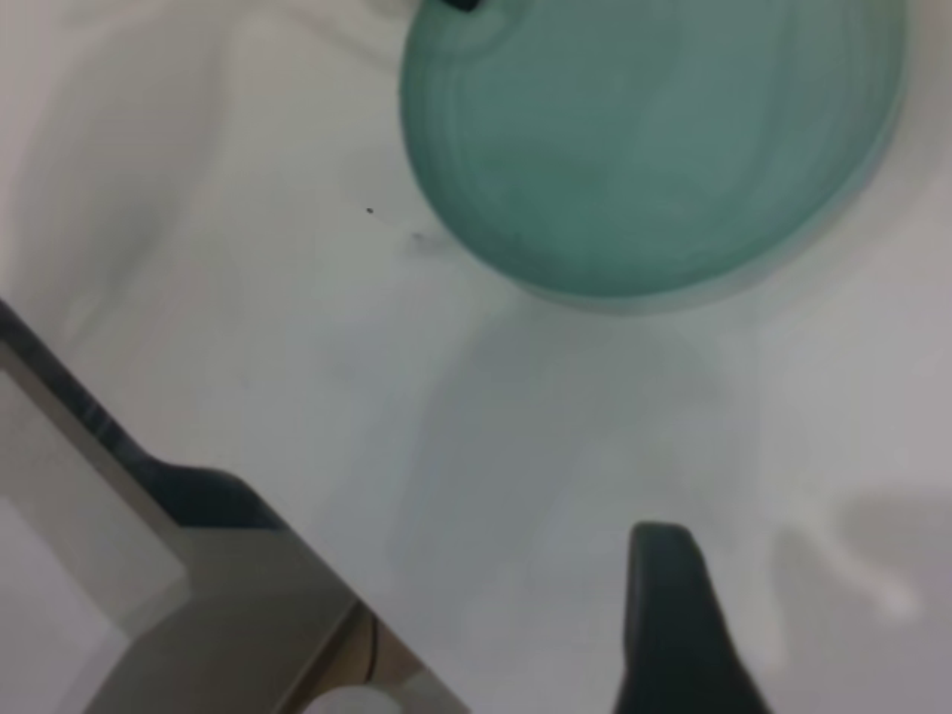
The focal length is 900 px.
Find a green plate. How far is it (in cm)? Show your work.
Location: (656, 134)
Opposite edges: (408, 156), (881, 156)
Span in the image = 881 - 408 = 473 px
Actual span: about 18.7 cm
Distance = focal length * actual span / span in the image = 900 * 18.7 / 473 = 35.6 cm
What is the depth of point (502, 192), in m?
0.391
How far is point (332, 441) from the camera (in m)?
0.407
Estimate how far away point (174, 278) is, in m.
0.463
